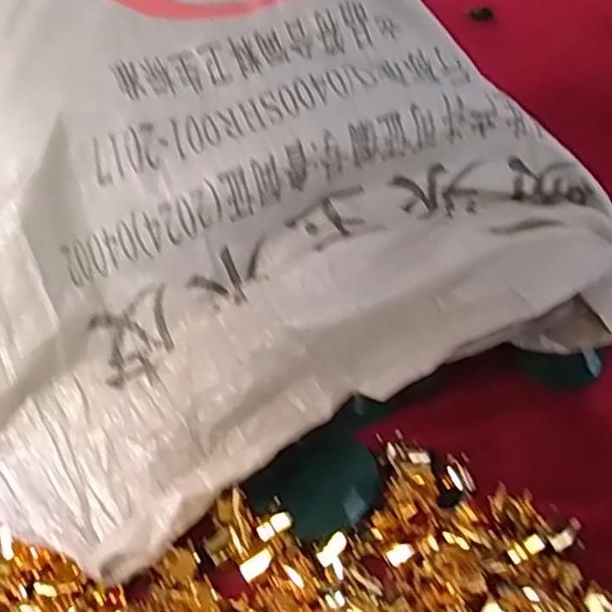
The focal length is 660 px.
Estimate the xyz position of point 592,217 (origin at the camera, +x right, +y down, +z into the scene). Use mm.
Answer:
(215, -67, 525)

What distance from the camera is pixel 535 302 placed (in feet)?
1.530

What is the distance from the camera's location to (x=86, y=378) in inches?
17.83

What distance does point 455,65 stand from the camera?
521 millimetres

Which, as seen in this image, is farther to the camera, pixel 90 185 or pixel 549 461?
pixel 549 461

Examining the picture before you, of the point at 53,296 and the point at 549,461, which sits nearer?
the point at 53,296

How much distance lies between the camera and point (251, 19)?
1.692 ft

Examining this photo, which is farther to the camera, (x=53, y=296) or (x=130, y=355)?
(x=130, y=355)

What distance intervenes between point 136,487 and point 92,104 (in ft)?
0.869

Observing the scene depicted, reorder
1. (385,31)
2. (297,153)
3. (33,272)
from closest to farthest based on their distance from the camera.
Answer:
1. (33,272)
2. (297,153)
3. (385,31)

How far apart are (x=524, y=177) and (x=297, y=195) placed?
17.7 cm

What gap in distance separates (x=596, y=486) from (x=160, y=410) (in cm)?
35.2

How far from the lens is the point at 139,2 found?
1.687 feet

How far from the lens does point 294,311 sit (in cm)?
44.8

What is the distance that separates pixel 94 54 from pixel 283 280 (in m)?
0.218

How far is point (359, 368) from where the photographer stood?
48.6 centimetres

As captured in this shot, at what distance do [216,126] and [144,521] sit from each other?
0.276 metres

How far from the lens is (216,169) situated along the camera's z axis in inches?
18.16

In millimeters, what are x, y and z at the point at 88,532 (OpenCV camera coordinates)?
(-135, 140, 401)

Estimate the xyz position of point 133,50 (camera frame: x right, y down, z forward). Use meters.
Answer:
(-0.130, -0.191, 0.485)

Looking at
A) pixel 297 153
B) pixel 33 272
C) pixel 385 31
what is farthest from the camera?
pixel 385 31

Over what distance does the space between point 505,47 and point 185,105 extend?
767 mm

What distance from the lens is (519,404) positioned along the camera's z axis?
58.0cm
